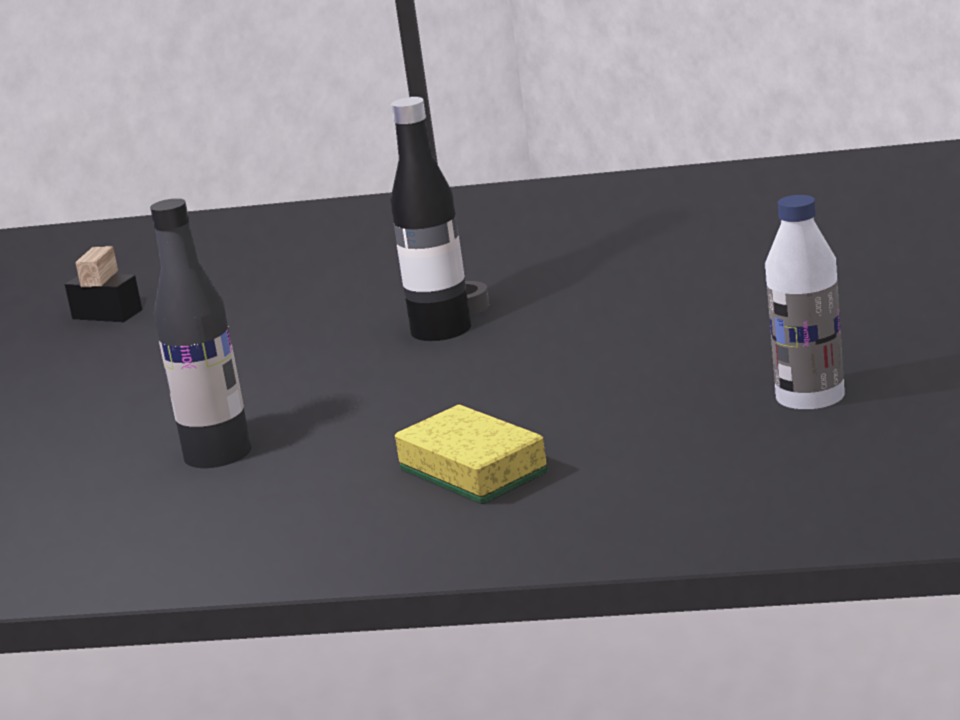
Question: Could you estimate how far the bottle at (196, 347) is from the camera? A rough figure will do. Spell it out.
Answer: six feet

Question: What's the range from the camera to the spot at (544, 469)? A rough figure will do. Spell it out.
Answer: five feet

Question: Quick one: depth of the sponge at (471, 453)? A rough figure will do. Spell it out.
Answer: five feet

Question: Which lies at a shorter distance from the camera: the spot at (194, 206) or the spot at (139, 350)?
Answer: the spot at (139, 350)

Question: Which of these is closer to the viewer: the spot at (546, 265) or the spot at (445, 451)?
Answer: the spot at (445, 451)

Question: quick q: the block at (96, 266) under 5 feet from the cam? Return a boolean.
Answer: false

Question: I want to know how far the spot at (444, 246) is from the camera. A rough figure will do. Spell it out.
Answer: six feet

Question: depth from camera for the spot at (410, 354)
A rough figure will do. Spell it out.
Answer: six feet

